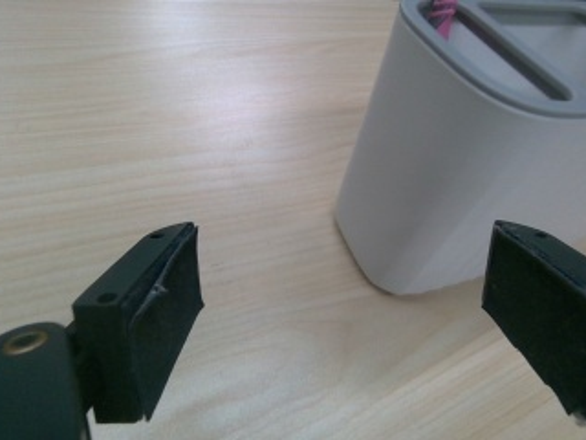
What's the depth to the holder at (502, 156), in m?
Depth: 0.120 meters.
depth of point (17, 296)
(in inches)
About 6.4 inches from the camera.
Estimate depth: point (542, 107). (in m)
Roughly 0.107 meters.
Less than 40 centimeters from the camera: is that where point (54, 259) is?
yep
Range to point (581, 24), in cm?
Point (581, 24) sits about 18.2 centimeters away.
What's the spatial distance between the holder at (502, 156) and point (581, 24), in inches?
Roughly 4.7 inches in a straight line.
